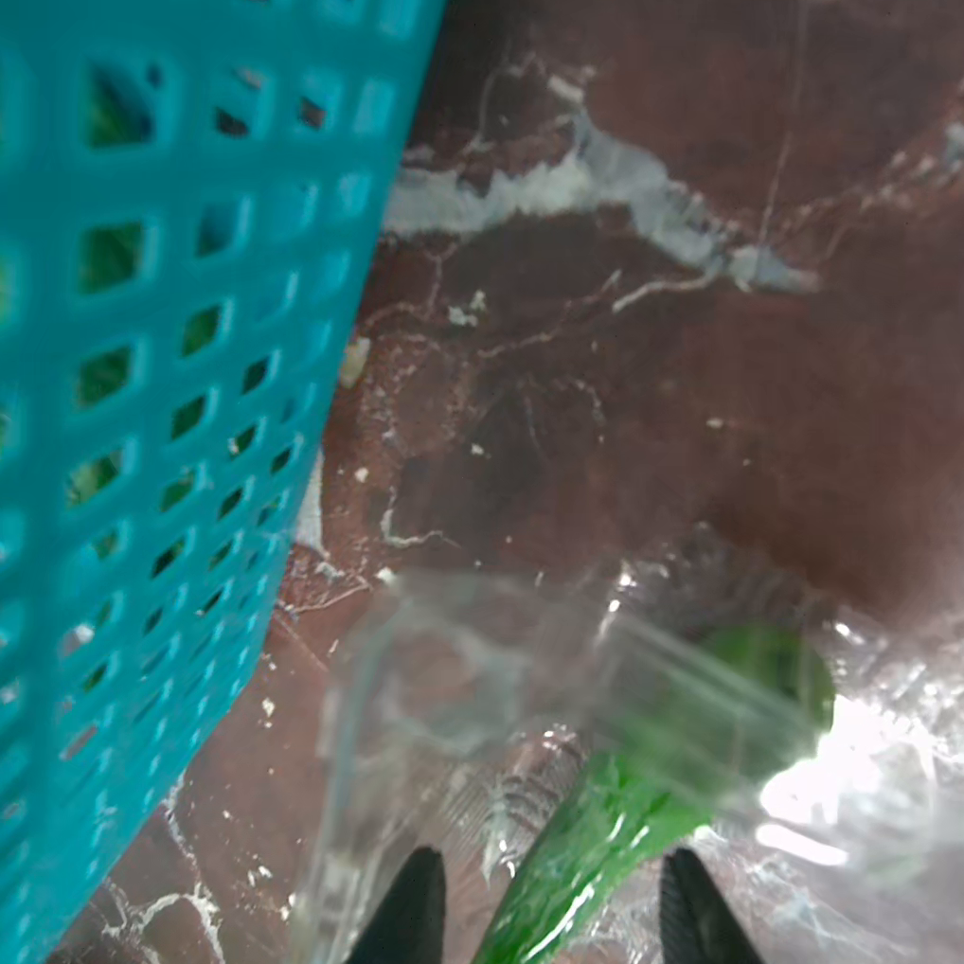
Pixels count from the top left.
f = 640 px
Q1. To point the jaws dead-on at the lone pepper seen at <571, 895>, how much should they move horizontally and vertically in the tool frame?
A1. The alignment correction needed for the lone pepper seen at <571, 895> in the tool frame is 0.1 inches to the right and 0.9 inches down.

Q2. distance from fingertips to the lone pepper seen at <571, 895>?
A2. The fingertips are 1.0 inches from the lone pepper seen at <571, 895>.

